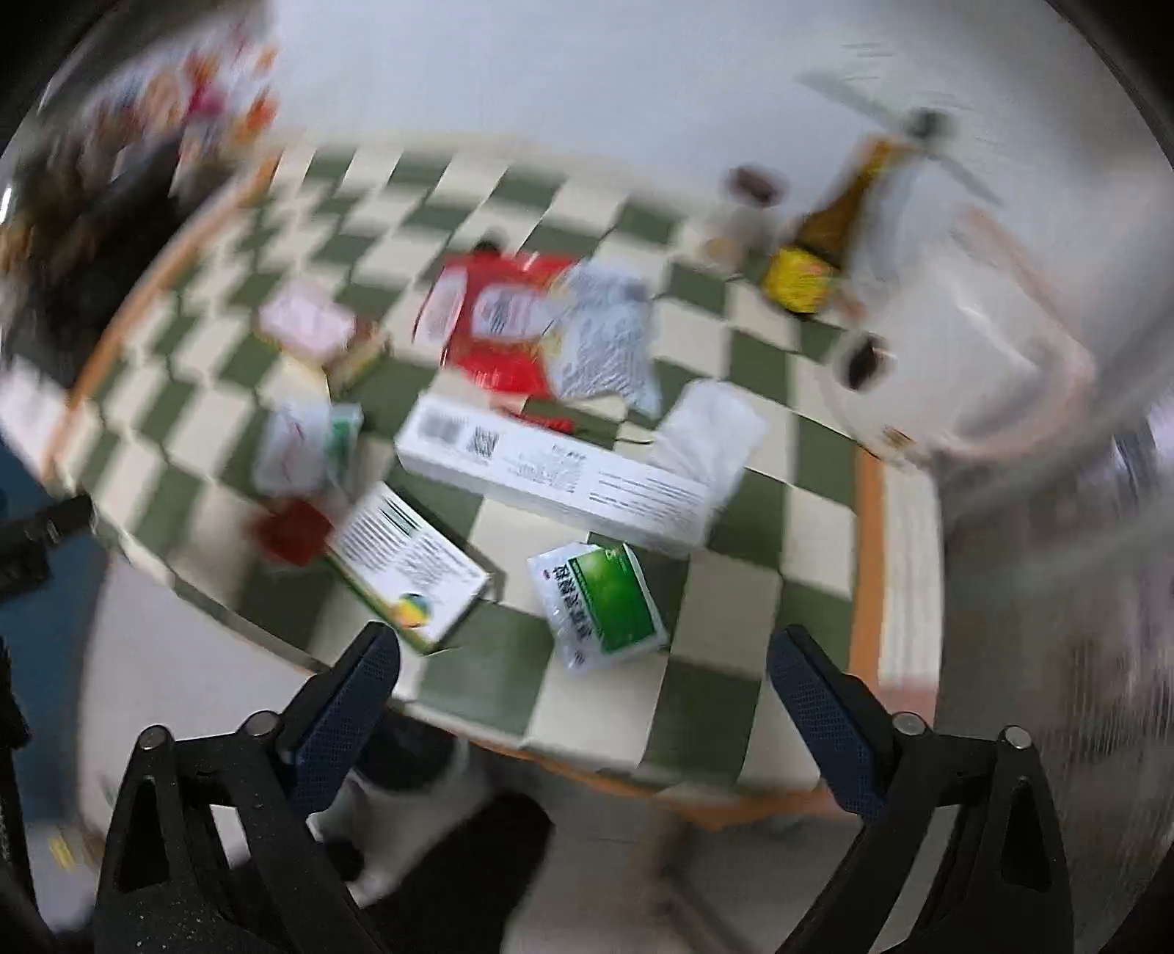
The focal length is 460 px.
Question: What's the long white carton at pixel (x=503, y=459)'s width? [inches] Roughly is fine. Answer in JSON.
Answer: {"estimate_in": 2}

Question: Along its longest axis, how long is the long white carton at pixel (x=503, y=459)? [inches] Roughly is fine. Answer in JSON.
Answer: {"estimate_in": 9}

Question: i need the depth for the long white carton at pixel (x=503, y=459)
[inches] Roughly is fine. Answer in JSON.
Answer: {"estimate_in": 11}

